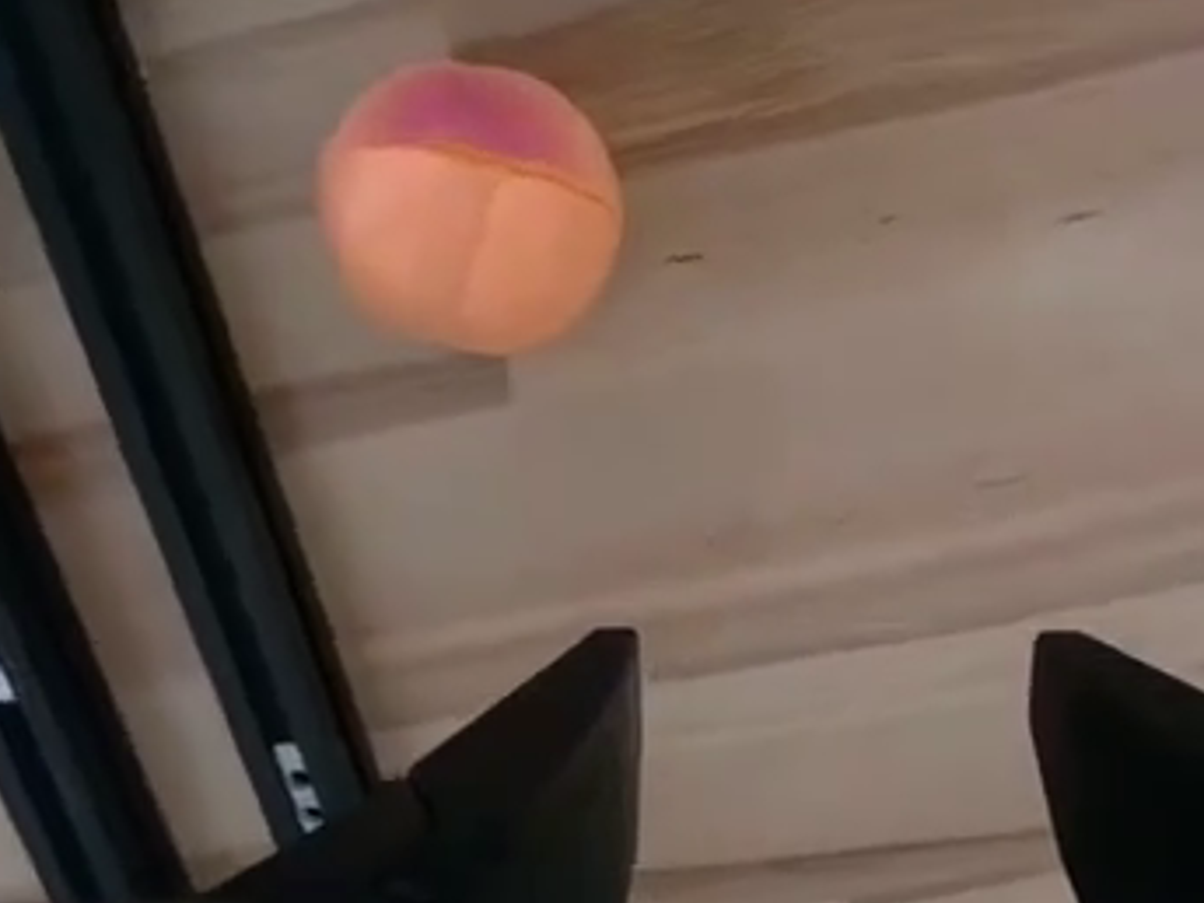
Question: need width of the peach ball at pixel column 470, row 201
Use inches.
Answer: 2.0

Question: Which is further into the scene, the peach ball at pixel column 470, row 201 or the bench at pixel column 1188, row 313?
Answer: bench

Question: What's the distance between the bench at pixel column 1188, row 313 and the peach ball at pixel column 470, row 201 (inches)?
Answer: 5.8

